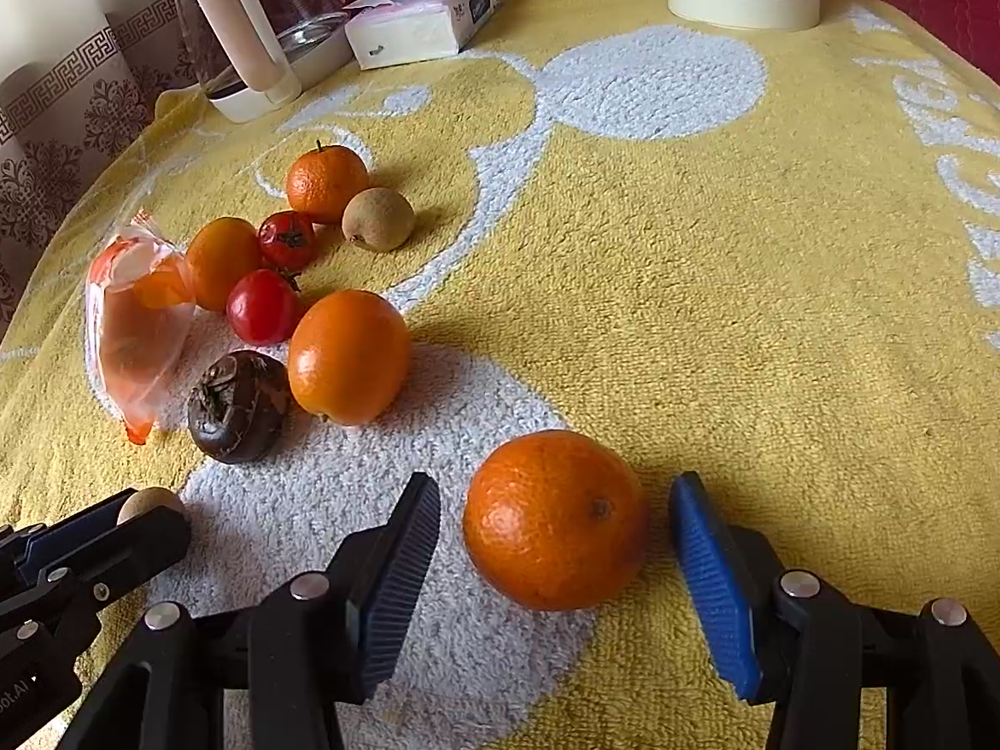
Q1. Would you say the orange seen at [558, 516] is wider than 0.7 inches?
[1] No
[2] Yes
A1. 2

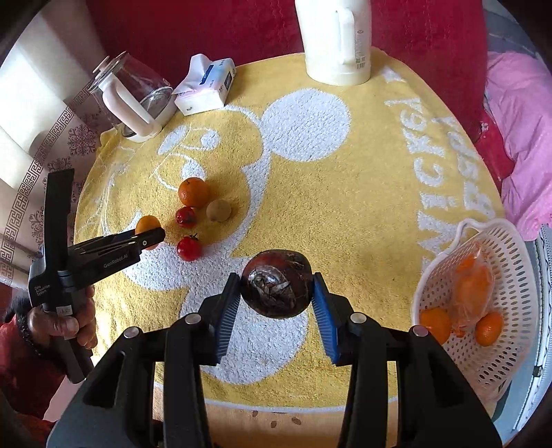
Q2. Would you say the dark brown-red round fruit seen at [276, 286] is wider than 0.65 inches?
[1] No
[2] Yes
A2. 2

